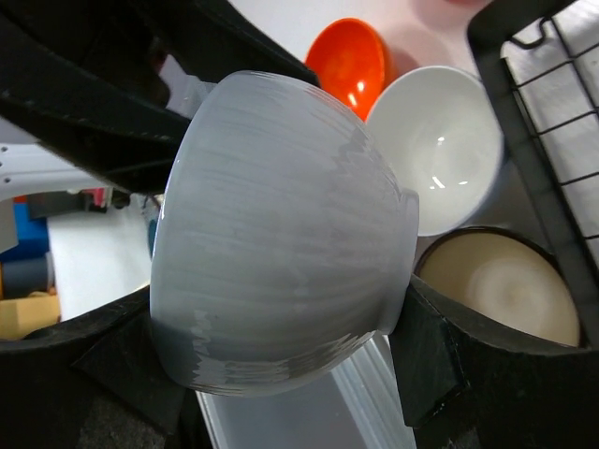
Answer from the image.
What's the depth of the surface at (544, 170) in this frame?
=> about 9.0 inches
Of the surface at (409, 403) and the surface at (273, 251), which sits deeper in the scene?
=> the surface at (409, 403)
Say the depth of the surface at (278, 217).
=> about 3.5 inches
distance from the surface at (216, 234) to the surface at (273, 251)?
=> about 0.6 inches
